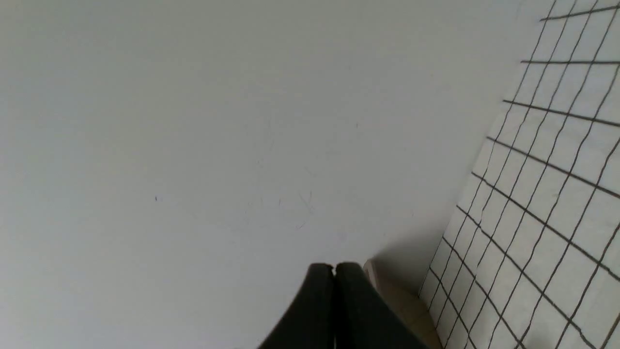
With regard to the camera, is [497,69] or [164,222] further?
[164,222]

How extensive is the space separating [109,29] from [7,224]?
1.019ft

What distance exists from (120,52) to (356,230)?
1.240 feet

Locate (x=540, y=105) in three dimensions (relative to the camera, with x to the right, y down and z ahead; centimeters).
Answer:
(23.2, -8.1, 46.4)

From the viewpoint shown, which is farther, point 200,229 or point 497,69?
point 200,229

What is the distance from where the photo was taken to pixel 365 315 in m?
0.087

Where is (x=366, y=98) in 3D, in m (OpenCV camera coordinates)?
(0.060, -0.106, 0.558)

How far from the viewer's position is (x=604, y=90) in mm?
367

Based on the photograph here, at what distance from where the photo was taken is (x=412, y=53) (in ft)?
1.772

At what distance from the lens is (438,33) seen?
533mm

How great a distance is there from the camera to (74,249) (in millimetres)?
618

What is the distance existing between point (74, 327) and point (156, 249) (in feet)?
0.608

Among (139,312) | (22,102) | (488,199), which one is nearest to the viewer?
(488,199)

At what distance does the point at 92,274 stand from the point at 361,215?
391 mm

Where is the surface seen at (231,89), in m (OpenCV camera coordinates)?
(-0.110, -0.116, 0.552)

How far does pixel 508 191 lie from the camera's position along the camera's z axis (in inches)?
18.71

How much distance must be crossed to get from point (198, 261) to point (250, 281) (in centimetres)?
8.0

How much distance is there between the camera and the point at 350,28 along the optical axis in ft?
1.742

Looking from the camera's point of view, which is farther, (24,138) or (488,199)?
(24,138)

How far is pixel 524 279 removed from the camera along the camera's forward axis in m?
0.398

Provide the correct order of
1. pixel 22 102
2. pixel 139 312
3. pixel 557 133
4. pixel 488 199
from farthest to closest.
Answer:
pixel 139 312 → pixel 22 102 → pixel 488 199 → pixel 557 133

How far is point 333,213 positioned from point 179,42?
0.292 meters

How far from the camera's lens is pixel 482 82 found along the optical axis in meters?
0.550
